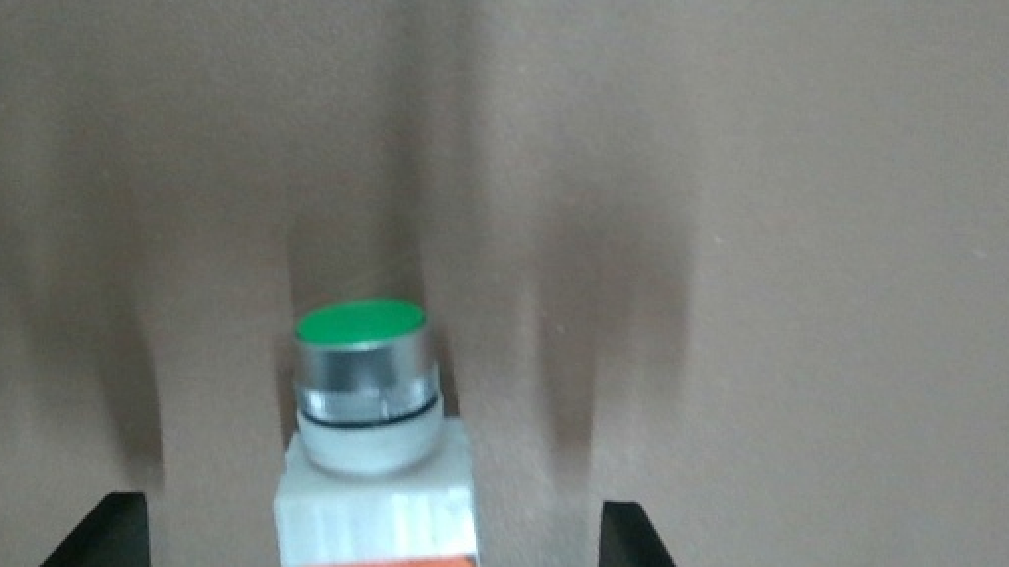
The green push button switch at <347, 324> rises 2.1 centimetres from the table.
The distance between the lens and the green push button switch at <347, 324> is 14.6 centimetres.
